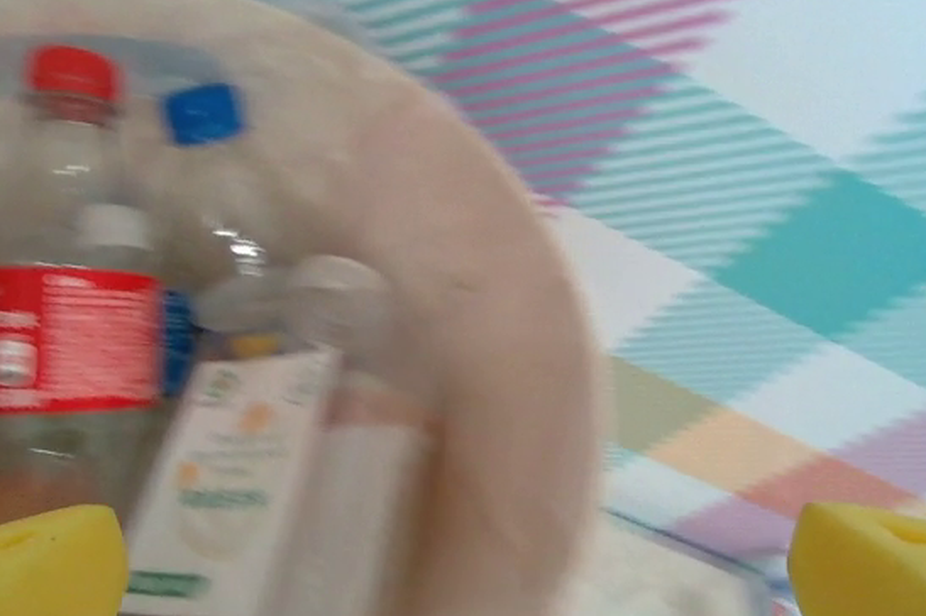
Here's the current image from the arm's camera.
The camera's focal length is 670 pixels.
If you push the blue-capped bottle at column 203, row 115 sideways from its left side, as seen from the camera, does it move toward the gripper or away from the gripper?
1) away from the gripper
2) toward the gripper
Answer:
2
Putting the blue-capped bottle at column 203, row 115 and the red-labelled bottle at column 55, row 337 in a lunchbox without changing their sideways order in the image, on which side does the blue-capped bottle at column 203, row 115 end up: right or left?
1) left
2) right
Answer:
2
